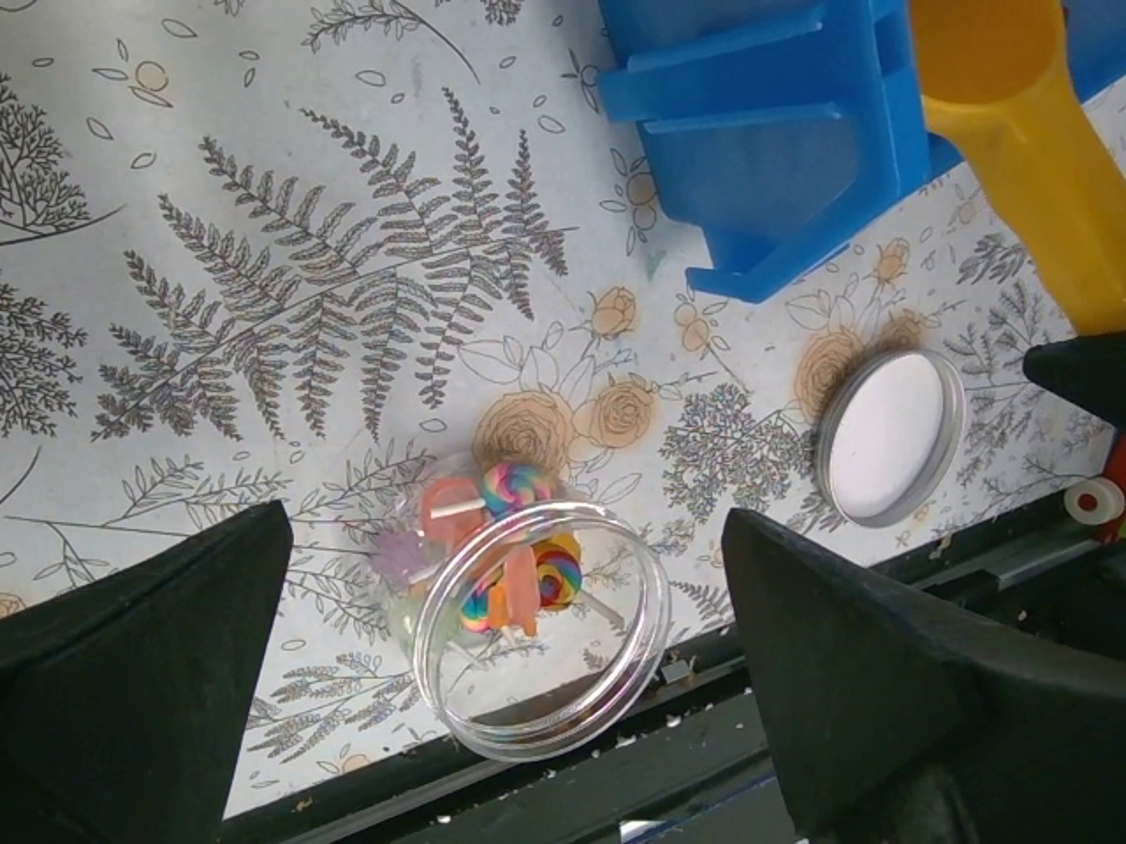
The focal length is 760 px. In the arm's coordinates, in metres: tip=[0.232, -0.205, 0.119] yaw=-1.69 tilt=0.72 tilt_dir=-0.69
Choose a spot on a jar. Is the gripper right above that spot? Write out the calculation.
Jar: pixel (525, 598)
Where the gripper would land: (358, 400)
Error right in the picture ~ 0.049 m
Error up in the picture ~ -0.071 m
Picture right, in the arm's axes = (cos(yaw), sin(yaw)) = (cos(-1.69), sin(-1.69)) = (-0.119, -0.993)
Picture up, in the arm's axes = (-sin(yaw), cos(yaw)) = (0.993, -0.119)
Move = error right * picture right + error up * picture up = 0.049 * (-0.119, -0.993) + (-0.071) * (0.993, -0.119) = (-0.076, -0.040) m
New position = tip + move = (0.232, -0.205) + (-0.076, -0.040) = (0.156, -0.245) m
Length of the move = sqrt((-0.076)**2 + (-0.040)**2) = 0.086 m
Lined up (within 0.02 m)? 0.086 >= 0.02, so no
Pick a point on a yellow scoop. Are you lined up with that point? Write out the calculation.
Yellow scoop: pixel (1001, 104)
Where the gripper would land: (358, 400)
Error right in the picture ~ 0.147 m
Error up in the picture ~ 0.086 m
Picture right, in the arm's axes = (cos(yaw), sin(yaw)) = (cos(-1.69), sin(-1.69)) = (-0.119, -0.993)
Picture up, in the arm's axes = (-sin(yaw), cos(yaw)) = (0.993, -0.119)
Move = error right * picture right + error up * picture up = 0.147 * (-0.119, -0.993) + 0.086 * (0.993, -0.119) = (0.068, -0.156) m
New position = tip + move = (0.232, -0.205) + (0.068, -0.156) = (0.300, -0.361) m
Length of the move = sqrt(0.068**2 + (-0.156)**2) = 0.170 m
Lined up (within 0.02 m)? 0.170 >= 0.02, so no
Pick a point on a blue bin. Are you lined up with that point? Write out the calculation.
Blue bin: pixel (762, 87)
Where the gripper would land: (358, 400)
Error right in the picture ~ 0.080 m
Error up in the picture ~ 0.088 m
Picture right, in the arm's axes = (cos(yaw), sin(yaw)) = (cos(-1.69), sin(-1.69)) = (-0.119, -0.993)
Picture up, in the arm's axes = (-sin(yaw), cos(yaw)) = (0.993, -0.119)
Move = error right * picture right + error up * picture up = 0.080 * (-0.119, -0.993) + 0.088 * (0.993, -0.119) = (0.078, -0.090) m
New position = tip + move = (0.232, -0.205) + (0.078, -0.090) = (0.310, -0.295) m
Length of the move = sqrt(0.078**2 + (-0.090)**2) = 0.119 m
Lined up (within 0.02 m)? 0.119 >= 0.02, so no
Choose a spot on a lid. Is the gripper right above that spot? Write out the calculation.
Lid: pixel (892, 421)
Where the gripper would land: (358, 400)
Error right in the picture ~ 0.250 m
Error up in the picture ~ -0.036 m
Picture right, in the arm's axes = (cos(yaw), sin(yaw)) = (cos(-1.69), sin(-1.69)) = (-0.119, -0.993)
Picture up, in the arm's axes = (-sin(yaw), cos(yaw)) = (0.993, -0.119)
Move = error right * picture right + error up * picture up = 0.250 * (-0.119, -0.993) + (-0.036) * (0.993, -0.119) = (-0.065, -0.244) m
New position = tip + move = (0.232, -0.205) + (-0.065, -0.244) = (0.167, -0.449) m
Length of the move = sqrt((-0.065)**2 + (-0.244)**2) = 0.253 m
Lined up (within 0.02 m)? 0.253 >= 0.02, so no
